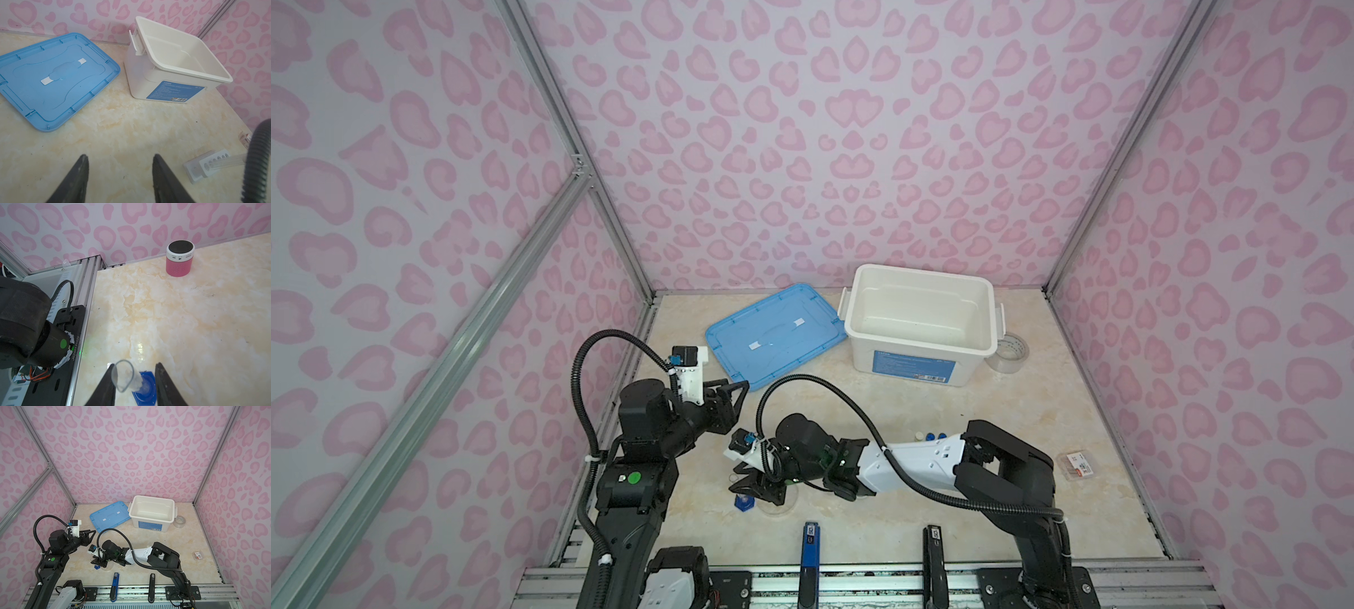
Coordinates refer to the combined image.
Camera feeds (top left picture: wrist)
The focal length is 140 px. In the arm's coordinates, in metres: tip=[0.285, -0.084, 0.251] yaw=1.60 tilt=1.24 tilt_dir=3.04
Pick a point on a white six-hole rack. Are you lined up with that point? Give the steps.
White six-hole rack: at (204, 165)
Where the gripper would land if it went straight down: (70, 201)
Gap right in the picture: about 0.320 m
Gap up in the picture: about 0.072 m
Picture right, in the arm's axes = (cos(yaw), sin(yaw)) = (cos(1.60), sin(1.60)) = (-0.029, 1.000)
Picture up, in the arm's axes = (-sin(yaw), cos(yaw)) = (-1.000, -0.029)
Move = gap right * picture right + gap up * picture up = 0.320 * (-0.029, 1.000) + 0.072 * (-1.000, -0.029) = (-0.081, 0.318) m
Target = tip + move = (0.285, -0.084) + (-0.081, 0.318) = (0.204, 0.234) m
Length of the move = sqrt((-0.081)^2 + 0.318^2) = 0.328 m
Lined up (within 0.02 m)? 0.328 >= 0.02, so no
